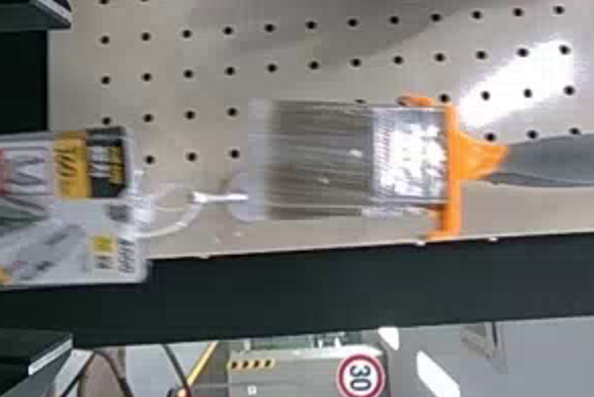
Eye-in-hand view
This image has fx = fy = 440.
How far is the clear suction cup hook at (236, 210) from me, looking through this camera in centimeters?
29.6
